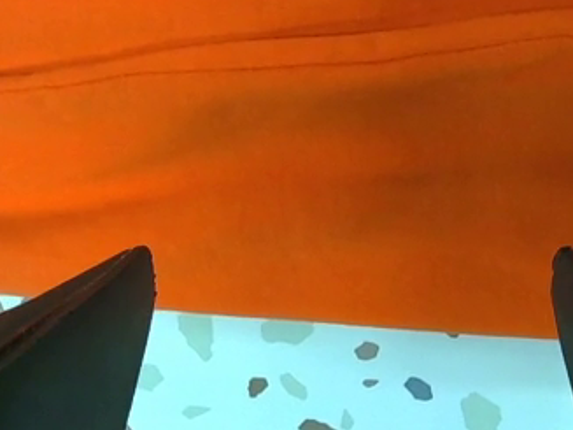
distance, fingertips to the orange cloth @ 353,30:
61 mm
